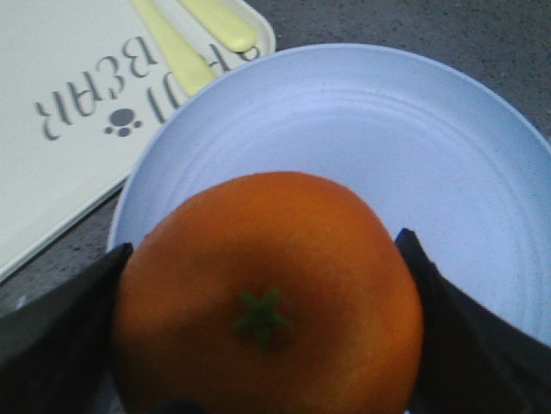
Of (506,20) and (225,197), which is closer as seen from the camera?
(225,197)

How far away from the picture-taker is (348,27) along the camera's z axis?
0.29 meters

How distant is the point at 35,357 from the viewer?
0.222 ft

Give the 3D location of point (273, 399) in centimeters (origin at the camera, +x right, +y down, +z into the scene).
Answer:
(-0.1, 3.7, 7.4)

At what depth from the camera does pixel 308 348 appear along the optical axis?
0.08 metres

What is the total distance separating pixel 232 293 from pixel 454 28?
28.0 centimetres

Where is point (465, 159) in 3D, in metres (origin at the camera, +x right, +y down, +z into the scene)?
(0.106, -0.016, 0.239)

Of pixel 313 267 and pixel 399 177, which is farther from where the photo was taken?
pixel 399 177

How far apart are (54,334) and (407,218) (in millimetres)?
192

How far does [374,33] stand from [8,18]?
9.62 inches

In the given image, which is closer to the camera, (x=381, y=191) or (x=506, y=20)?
(x=381, y=191)

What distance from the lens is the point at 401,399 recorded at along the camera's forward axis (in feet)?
0.27

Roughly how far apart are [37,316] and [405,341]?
6.8 centimetres

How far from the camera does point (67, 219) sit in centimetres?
21.2

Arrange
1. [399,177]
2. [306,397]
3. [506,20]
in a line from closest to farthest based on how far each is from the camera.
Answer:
[306,397]
[399,177]
[506,20]

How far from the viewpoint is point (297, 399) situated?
0.07 metres

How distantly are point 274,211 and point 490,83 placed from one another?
0.24 metres

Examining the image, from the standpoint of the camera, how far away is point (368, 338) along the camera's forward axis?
7.8 centimetres

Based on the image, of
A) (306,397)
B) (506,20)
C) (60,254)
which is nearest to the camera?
(306,397)

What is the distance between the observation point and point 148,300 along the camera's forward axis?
0.278 feet

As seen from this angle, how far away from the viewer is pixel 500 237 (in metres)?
0.22

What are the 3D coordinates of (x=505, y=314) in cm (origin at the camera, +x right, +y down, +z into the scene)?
(11.3, 6.2, 20.9)

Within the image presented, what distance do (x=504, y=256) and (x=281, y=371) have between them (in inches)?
7.30
